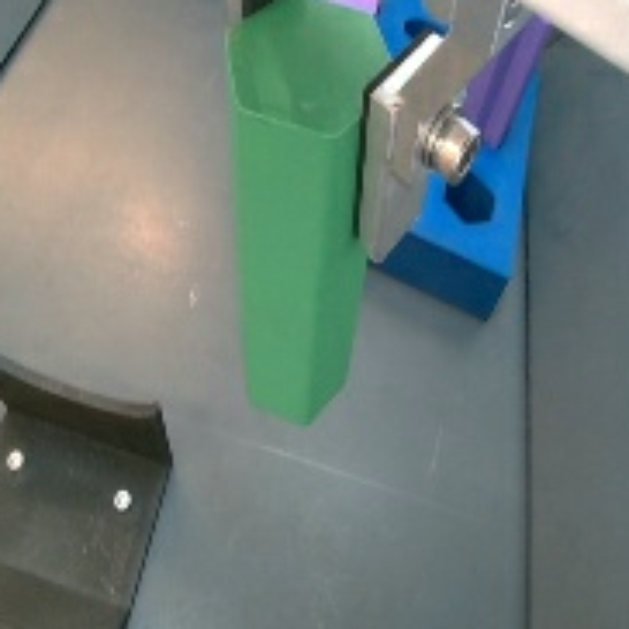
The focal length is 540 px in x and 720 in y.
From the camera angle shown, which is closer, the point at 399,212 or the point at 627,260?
the point at 399,212

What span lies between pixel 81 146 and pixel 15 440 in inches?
8.26

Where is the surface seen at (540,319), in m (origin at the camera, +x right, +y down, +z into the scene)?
(0.184, 0.003, 0.442)

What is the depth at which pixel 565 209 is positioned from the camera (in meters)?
0.467

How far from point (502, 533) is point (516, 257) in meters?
0.187

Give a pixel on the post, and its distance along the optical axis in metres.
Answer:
(302,278), 0.137 metres

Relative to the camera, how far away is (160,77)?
1.702 feet

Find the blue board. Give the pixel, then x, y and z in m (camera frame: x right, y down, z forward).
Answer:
(457, 260), at (0.111, -0.032, 0.419)

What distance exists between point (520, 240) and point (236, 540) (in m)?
0.316

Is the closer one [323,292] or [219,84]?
[323,292]

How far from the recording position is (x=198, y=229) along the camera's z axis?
45.6cm

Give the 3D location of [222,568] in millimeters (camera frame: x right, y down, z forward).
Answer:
(-60, 123, 356)

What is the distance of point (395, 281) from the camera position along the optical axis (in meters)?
0.458

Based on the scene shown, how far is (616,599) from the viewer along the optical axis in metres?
0.328

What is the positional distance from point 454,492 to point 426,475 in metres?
0.021

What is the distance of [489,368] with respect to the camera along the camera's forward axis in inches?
17.17

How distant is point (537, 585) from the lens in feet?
1.200

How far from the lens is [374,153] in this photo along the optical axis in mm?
111

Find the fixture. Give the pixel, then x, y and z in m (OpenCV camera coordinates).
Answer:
(43, 502), at (-0.177, 0.092, 0.351)

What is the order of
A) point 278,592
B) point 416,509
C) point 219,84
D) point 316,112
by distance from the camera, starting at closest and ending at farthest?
1. point 316,112
2. point 278,592
3. point 416,509
4. point 219,84
